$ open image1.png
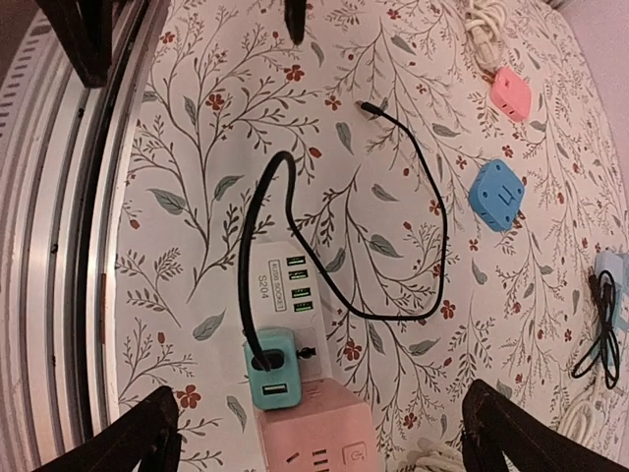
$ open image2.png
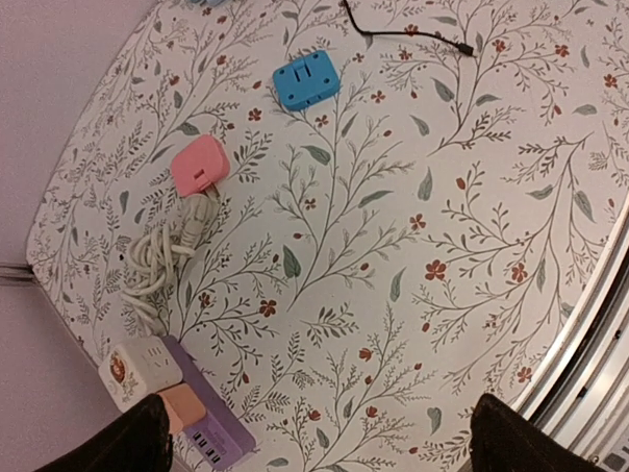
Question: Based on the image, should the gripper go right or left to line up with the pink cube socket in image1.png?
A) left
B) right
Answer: B

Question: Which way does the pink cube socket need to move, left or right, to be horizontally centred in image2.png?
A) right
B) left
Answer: A

